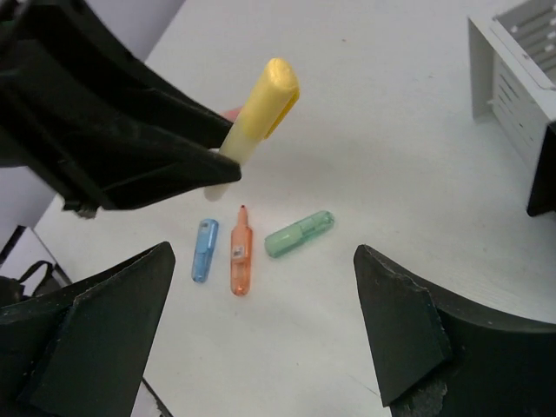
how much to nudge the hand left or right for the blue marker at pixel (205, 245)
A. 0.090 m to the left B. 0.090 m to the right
A
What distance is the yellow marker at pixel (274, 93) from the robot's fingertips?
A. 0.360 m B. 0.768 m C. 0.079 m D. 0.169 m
C
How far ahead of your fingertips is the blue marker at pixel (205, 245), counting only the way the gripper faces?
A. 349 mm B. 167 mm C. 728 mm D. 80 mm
B
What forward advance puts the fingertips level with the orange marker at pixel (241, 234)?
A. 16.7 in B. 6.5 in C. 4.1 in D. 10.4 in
B
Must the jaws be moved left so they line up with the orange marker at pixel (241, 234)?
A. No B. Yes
B
